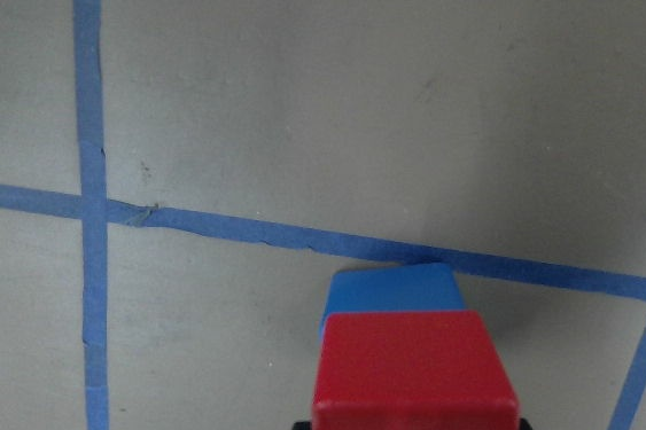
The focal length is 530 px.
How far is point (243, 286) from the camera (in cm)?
22.3
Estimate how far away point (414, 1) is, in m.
0.186
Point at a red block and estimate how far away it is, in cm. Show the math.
Position in the image: (417, 403)
Opposite edges: (312, 421), (518, 421)
Span in pixels = 518 - 312 = 206 px
True span ≈ 5.0 cm
Distance from the camera = focal length · true span / span in pixels = 530 · 5.0 / 206 = 12.9 cm
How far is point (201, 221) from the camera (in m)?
0.214
